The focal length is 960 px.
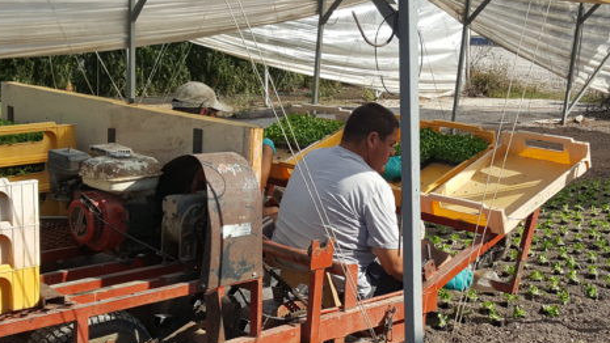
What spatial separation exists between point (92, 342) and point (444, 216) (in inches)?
111

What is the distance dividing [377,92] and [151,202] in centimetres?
1735

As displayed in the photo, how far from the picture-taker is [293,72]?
2088 centimetres

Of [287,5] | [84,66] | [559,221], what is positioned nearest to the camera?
[559,221]

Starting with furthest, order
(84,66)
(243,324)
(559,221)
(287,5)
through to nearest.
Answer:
(84,66)
(287,5)
(559,221)
(243,324)

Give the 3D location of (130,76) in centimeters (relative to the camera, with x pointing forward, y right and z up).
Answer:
(1015, -181, 99)

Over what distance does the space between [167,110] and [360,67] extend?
15714 millimetres

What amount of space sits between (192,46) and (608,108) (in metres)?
9.30

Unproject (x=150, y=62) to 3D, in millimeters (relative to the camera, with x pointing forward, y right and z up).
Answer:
(20923, -3304, 2342)

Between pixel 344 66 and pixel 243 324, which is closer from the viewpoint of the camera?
pixel 243 324

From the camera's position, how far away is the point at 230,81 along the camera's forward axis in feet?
71.9

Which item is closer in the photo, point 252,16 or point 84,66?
point 252,16

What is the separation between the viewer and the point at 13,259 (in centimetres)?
427

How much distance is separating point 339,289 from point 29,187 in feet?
6.60

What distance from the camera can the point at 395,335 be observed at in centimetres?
595

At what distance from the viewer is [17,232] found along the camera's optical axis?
4253mm

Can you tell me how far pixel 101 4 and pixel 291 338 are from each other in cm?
656

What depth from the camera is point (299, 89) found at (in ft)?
74.6

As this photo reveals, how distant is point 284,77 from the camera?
22.3m

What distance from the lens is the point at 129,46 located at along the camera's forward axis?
1102 cm

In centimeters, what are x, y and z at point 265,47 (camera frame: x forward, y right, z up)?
(1943, -78, 248)

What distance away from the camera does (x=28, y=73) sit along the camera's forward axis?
1960cm

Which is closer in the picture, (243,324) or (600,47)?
(243,324)
